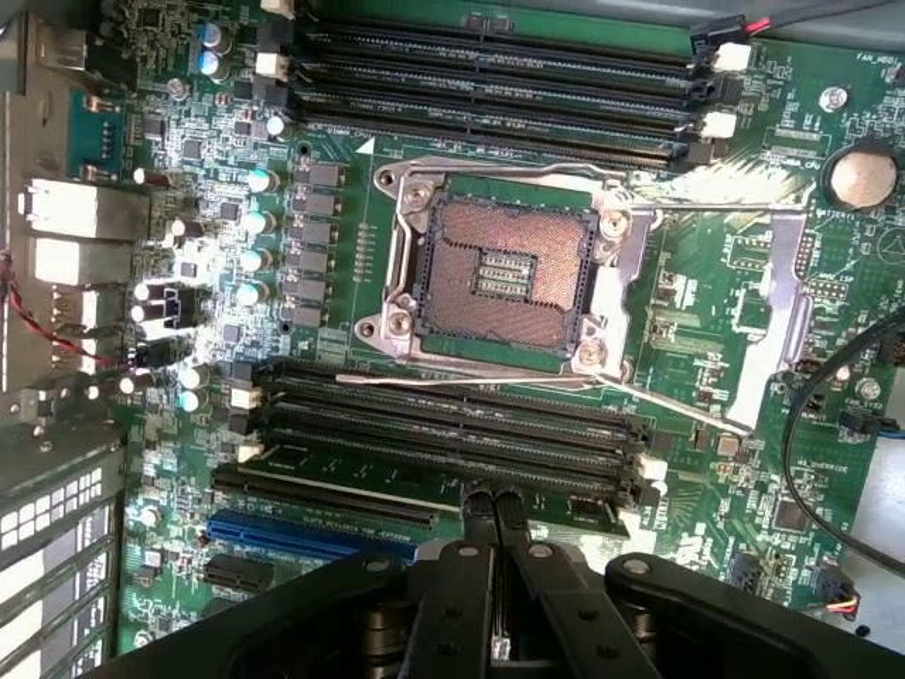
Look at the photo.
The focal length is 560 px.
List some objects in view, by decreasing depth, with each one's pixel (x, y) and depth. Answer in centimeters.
- blue expansion slot: [232, 526]; 21.8 cm
- black memory slot: [232, 478]; 21.5 cm
- black memory slot: [471, 466]; 21.2 cm
- black memory slot: [441, 410]; 21.1 cm
- black memory slot: [607, 460]; 20.6 cm
- black memory slot: [325, 115]; 19.6 cm
- black memory slot: [341, 68]; 19.6 cm
- green motherboard: [750, 276]; 19.4 cm
- black memory slot: [474, 103]; 19.1 cm
- black memory slot: [439, 38]; 18.9 cm
- black memory slot: [676, 91]; 18.4 cm

